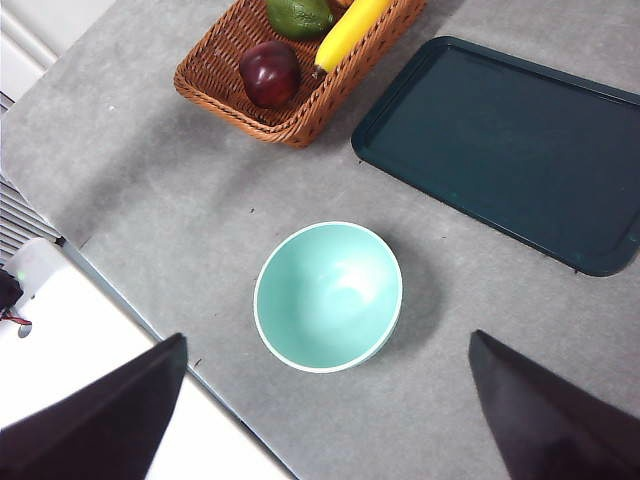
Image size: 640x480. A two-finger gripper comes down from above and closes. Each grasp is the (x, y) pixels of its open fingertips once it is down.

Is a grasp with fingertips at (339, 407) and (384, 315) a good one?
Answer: No

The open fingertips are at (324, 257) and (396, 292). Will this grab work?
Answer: No

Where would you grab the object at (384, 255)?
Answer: [[296, 376], [345, 295]]

